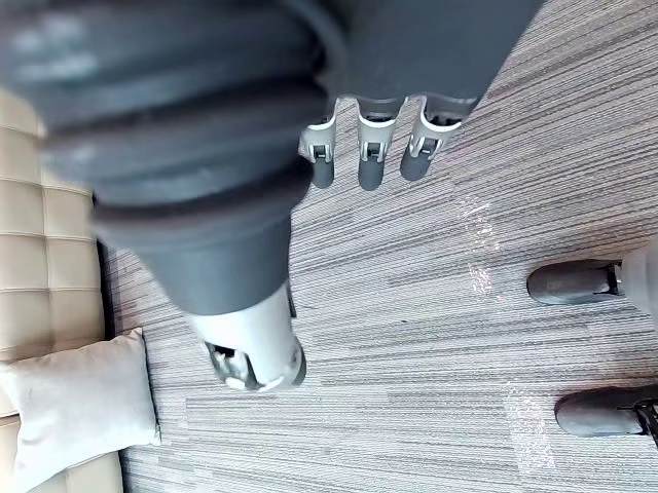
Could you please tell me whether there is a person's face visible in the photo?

No, there is no face visible in the photo.

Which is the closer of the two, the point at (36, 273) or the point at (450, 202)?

The point at (450, 202)

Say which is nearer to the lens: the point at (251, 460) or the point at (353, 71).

The point at (353, 71)

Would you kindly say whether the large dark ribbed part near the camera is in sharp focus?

No, the large dark ribbed part near the camera looks blurry.

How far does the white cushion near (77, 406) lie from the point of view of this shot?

94.4 centimeters

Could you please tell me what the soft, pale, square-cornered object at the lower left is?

It is a white cushion.

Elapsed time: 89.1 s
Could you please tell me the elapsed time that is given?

89.1 s

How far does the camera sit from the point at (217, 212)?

7.1 centimeters

